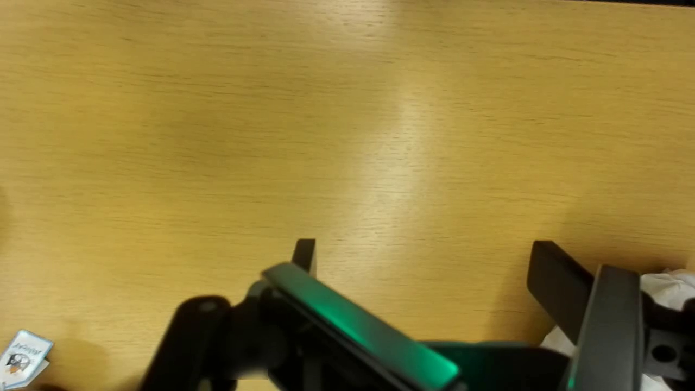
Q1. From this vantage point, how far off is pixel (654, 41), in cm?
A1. 33.0 cm or so.

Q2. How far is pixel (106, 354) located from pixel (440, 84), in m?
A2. About 0.425 m, straight-line.

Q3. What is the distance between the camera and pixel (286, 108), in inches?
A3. Roughly 13.3 in from the viewpoint.

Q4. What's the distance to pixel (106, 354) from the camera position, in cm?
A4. Somewhere near 41.3 cm.

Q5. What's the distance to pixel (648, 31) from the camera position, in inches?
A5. About 12.9 in.

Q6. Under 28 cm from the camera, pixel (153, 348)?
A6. No.

